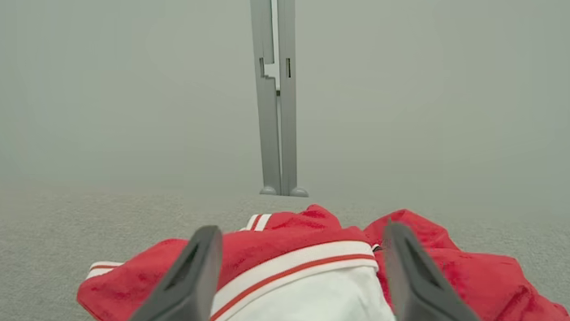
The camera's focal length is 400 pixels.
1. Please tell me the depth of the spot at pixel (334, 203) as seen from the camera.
48.9 centimeters.
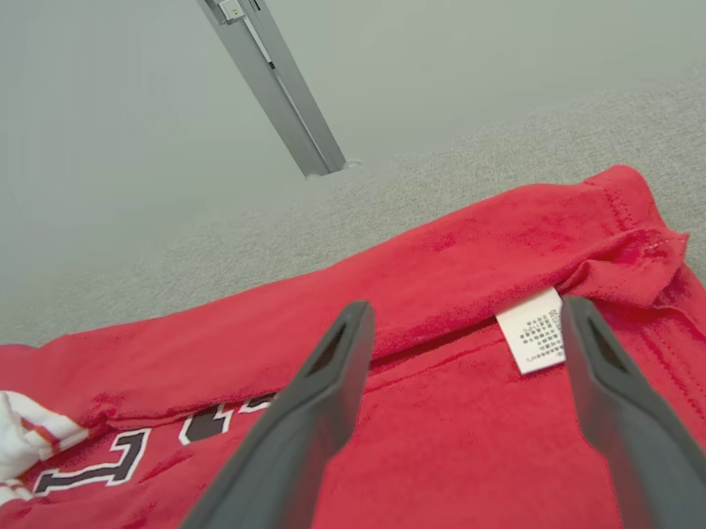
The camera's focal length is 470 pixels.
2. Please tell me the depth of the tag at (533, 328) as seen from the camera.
16.7 centimeters.
